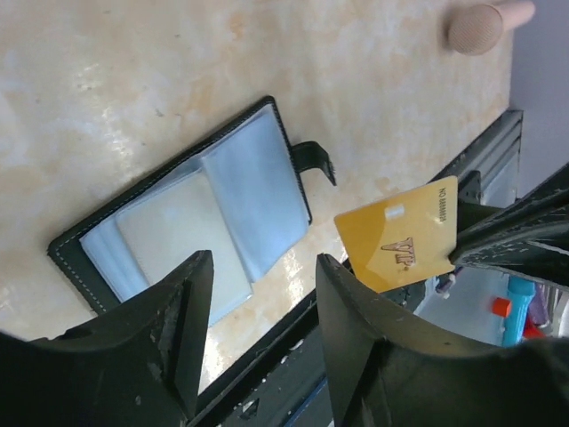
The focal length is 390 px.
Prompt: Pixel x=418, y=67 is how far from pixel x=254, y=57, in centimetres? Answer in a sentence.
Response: In the real scene, pixel x=254, y=57 and pixel x=418, y=67 are separated by 21.9cm, point to point.

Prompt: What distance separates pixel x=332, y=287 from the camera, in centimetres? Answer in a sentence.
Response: Pixel x=332, y=287 lies at roughly 10.9cm from the camera.

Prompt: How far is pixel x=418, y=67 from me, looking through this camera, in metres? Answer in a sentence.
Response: Measured from the camera, pixel x=418, y=67 is 0.386m away.

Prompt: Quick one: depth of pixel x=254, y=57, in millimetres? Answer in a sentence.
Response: From where the picture was taken, pixel x=254, y=57 is about 233mm away.

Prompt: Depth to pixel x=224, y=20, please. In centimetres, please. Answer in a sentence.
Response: The estimated depth of pixel x=224, y=20 from the camera is 21.3cm.

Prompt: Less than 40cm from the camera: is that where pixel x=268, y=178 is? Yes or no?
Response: yes

